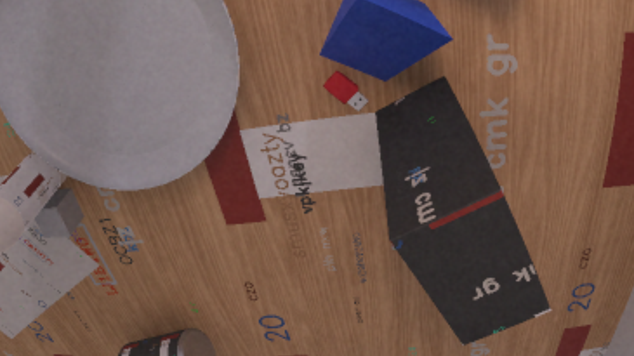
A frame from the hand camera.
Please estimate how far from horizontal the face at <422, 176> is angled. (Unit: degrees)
90
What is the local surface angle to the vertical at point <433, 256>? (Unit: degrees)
90
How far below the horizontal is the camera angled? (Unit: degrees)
57
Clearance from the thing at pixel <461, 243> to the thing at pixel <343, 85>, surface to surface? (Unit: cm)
1.2
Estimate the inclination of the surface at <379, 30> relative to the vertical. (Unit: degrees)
34
